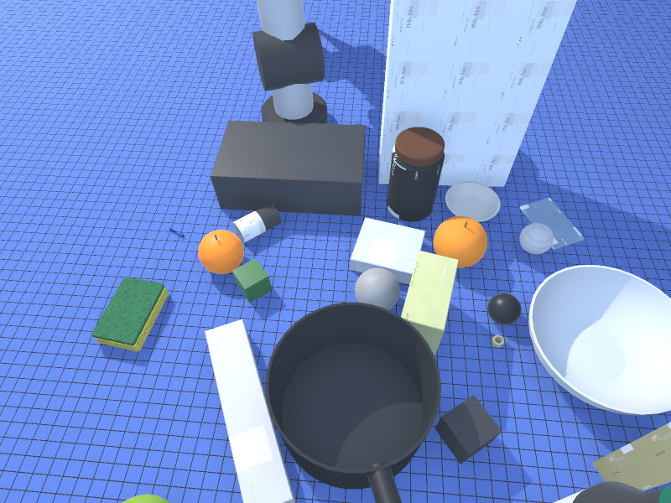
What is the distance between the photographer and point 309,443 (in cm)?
50.6

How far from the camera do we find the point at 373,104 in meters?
0.856

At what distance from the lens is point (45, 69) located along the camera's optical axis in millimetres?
942

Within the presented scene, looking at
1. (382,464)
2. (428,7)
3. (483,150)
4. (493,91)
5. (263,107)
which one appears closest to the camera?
(382,464)

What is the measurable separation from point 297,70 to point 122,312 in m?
0.421

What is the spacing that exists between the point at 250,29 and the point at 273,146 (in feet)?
1.548

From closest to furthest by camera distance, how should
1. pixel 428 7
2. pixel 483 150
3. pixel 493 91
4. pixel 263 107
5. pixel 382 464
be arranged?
1. pixel 382 464
2. pixel 428 7
3. pixel 493 91
4. pixel 483 150
5. pixel 263 107

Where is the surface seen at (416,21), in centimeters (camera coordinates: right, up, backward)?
(9.1, 25.9, -52.5)

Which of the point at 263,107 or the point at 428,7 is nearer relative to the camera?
the point at 428,7

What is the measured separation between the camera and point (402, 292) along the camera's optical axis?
0.620 meters

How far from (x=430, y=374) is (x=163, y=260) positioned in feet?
1.313

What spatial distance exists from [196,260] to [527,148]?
22.03 inches

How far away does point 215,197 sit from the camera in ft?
2.386

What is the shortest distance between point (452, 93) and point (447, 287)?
0.256 meters

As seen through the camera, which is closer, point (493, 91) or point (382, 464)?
point (382, 464)

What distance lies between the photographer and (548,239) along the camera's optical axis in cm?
62.2

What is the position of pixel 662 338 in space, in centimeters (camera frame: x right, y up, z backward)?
(38.2, -10.1, -54.6)

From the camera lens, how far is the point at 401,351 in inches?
21.17

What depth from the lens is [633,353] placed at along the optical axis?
0.558 metres

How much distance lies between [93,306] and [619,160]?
32.39 inches

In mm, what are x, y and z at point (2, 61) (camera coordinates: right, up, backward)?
(-685, 390, -961)

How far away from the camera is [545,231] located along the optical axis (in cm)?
62.3
